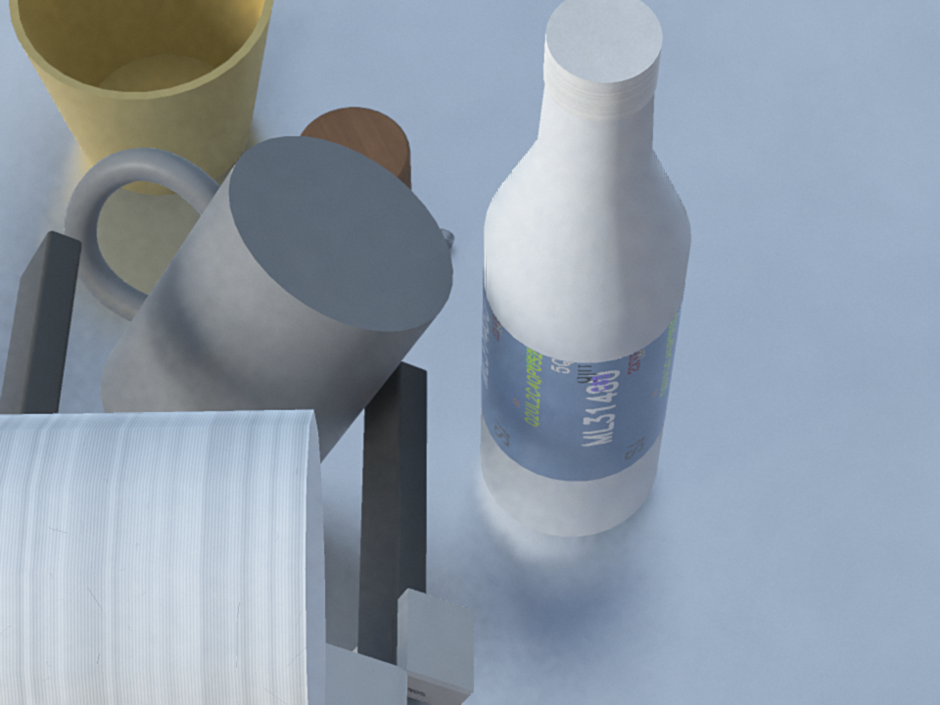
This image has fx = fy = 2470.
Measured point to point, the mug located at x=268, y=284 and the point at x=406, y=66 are 0.248 metres apart.
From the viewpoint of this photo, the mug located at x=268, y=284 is 0.686 metres away.
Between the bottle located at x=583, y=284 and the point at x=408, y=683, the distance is 0.122 metres.
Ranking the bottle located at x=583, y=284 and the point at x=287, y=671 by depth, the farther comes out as the bottle located at x=583, y=284.
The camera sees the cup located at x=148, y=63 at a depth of 0.912 metres.
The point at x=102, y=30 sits 0.894 metres from the camera.
